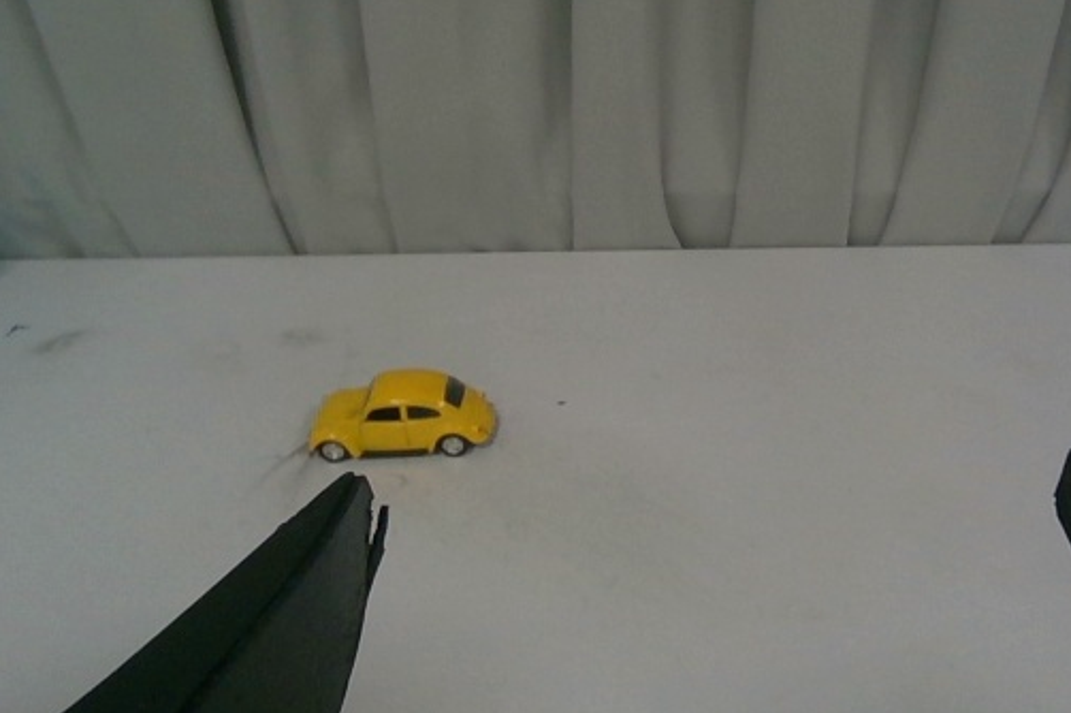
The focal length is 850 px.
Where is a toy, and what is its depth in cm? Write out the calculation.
Position in the image: (410, 410)
Edge pixels: (317, 418), (494, 409)
Size in pixels = √((494 − 317)² + (418 − 409)²) = 177 px
True size ≈ 9.6 cm
Distance = focal length × true size ÷ size in pixels = 850 × 9.6 ÷ 177 = 46.1 cm
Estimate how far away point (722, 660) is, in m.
0.366
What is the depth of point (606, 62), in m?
0.570
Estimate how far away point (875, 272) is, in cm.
64.8
